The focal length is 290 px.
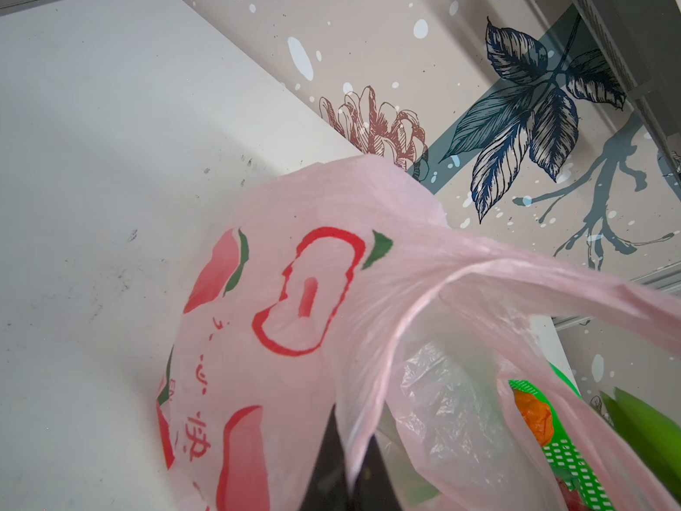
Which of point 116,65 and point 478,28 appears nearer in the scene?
point 116,65

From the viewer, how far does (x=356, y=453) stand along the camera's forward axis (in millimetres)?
71

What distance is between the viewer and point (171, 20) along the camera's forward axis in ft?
1.337

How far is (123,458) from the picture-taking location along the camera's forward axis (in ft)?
0.613

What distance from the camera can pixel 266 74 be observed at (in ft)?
1.620

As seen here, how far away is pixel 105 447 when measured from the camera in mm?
184

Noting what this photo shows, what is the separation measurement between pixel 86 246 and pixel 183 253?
0.066 metres

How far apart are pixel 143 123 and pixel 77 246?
14.7 cm

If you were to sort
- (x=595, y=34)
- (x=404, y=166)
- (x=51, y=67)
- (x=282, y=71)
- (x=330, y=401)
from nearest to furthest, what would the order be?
(x=330, y=401) → (x=51, y=67) → (x=595, y=34) → (x=282, y=71) → (x=404, y=166)

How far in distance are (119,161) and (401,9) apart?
43.4 centimetres

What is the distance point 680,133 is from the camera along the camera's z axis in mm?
354

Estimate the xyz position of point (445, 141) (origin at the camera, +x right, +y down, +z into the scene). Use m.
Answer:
(0.208, -0.210, 0.568)

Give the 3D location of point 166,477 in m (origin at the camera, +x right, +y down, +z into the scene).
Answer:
(-0.112, 0.133, 0.195)

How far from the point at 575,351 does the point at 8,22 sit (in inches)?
46.48

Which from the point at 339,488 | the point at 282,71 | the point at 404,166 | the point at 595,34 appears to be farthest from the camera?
the point at 404,166

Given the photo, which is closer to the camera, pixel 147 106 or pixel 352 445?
pixel 352 445

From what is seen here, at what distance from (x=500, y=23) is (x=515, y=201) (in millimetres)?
335

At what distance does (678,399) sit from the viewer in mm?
608

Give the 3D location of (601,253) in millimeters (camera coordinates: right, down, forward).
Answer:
(642, -4, 709)

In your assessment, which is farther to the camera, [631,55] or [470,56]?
[470,56]

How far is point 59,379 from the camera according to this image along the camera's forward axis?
0.185 meters

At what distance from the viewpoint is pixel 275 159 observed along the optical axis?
16.00 inches

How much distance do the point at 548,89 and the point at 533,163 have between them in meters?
0.134
